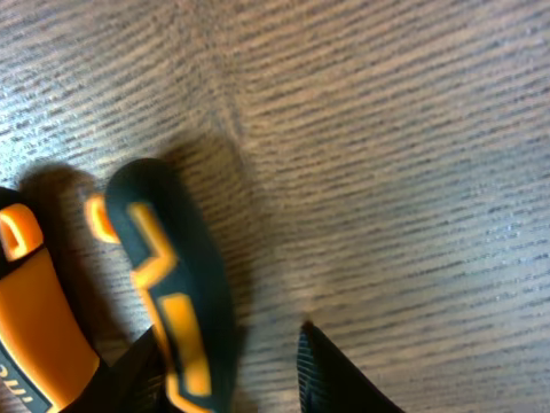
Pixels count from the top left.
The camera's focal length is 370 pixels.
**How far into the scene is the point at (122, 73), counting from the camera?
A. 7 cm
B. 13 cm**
A

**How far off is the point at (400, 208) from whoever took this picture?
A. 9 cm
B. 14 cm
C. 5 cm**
A

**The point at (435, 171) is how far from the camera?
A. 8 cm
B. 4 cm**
A

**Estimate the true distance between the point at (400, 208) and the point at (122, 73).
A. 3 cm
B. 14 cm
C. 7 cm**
C

